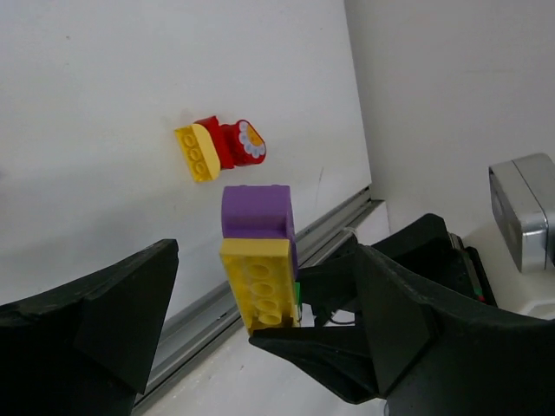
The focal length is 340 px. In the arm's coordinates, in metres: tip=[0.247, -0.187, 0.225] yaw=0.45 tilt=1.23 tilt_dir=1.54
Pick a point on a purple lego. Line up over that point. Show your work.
Purple lego: at (255, 211)
Going straight down, the gripper lands at: (237, 248)
Offset right in the picture ~ 0.007 m
Offset up in the picture ~ 0.018 m
Picture right, in the arm's axes = (cos(yaw), sin(yaw)) = (cos(0.45), sin(0.45)) = (0.900, 0.435)
Picture up, in the arm's axes = (-sin(yaw), cos(yaw)) = (-0.435, 0.900)
Move = offset right * picture right + offset up * picture up = 0.007 * (0.900, 0.435) + 0.018 * (-0.435, 0.900) = (-0.002, 0.019) m
Target = tip + move = (0.247, -0.187) + (-0.002, 0.019) = (0.245, -0.168) m
Distance to move = sqrt((-0.002)**2 + 0.019**2) = 0.019 m
Lined up already (within 0.02 m)? 0.019 < 0.02, so yes
